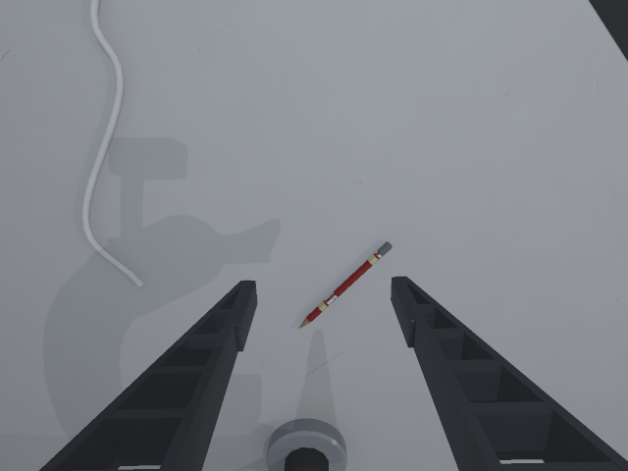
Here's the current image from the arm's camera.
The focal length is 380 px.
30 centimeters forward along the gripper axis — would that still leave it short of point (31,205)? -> no
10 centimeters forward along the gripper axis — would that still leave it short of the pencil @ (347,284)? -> yes
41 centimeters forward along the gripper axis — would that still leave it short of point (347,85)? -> no
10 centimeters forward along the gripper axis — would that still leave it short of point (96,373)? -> yes
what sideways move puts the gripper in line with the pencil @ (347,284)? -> right: 2.6 centimeters
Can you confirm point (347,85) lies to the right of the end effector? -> yes
